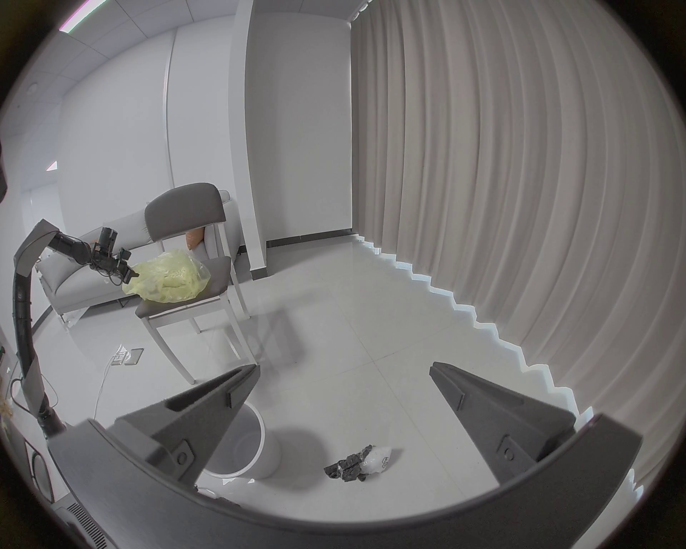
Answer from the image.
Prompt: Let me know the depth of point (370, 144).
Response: I'd say 162.3 cm.

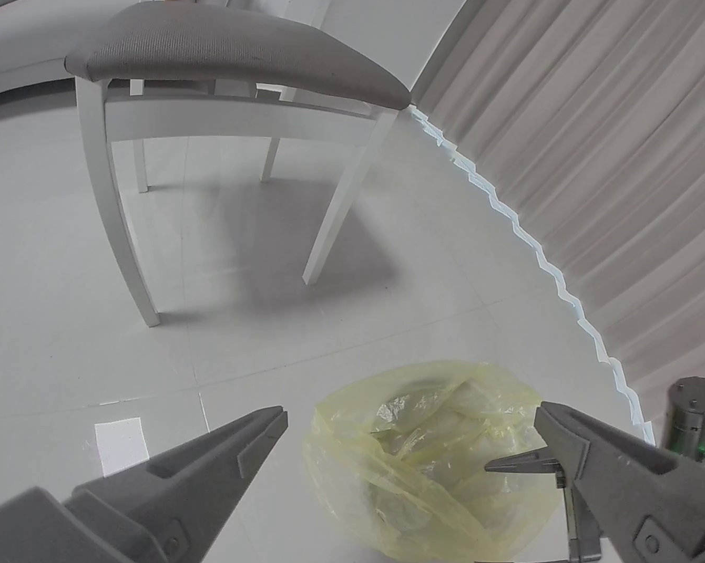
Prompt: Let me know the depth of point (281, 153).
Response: I'd say 89.8 cm.

